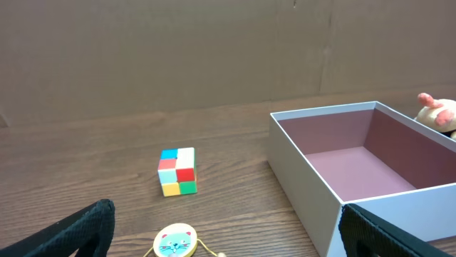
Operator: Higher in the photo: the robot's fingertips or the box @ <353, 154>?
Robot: the box @ <353, 154>
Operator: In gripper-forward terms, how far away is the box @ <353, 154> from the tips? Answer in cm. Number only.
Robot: 27.9
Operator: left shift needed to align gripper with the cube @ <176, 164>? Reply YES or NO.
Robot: YES
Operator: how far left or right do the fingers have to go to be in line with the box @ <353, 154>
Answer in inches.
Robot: 8.8 right
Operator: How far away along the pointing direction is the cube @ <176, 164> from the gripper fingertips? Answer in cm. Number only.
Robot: 19.7
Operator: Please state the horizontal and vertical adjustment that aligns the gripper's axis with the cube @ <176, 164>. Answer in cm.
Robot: 7.2 left / 11.4 down
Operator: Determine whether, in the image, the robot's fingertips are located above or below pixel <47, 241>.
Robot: above
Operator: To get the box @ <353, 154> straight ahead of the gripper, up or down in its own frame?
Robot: down
